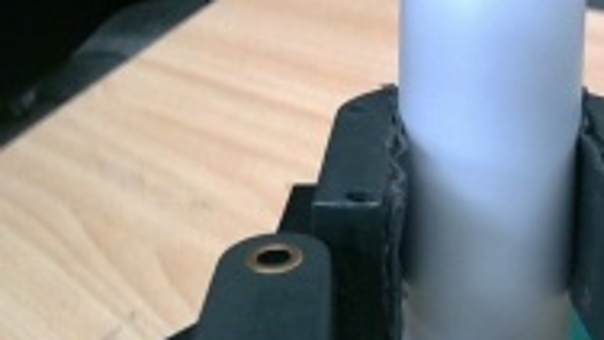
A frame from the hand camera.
1. Could you tell me how far apart the spot at (457, 293) and the spot at (544, 277) really are, in centimetres?
1.2
2. From this vantage point, how far off is the spot at (457, 293), in centimetres?
8.9
3. Which object has the greater depth, the spot at (438, 251) or the spot at (130, 277)?
spot at (130, 277)
4. I need to know which is nearer the camera, the spot at (544, 277) or the spot at (229, 145).
spot at (544, 277)
5. Depth estimate for the spot at (367, 245), please. I need it in centimetres.
7.5
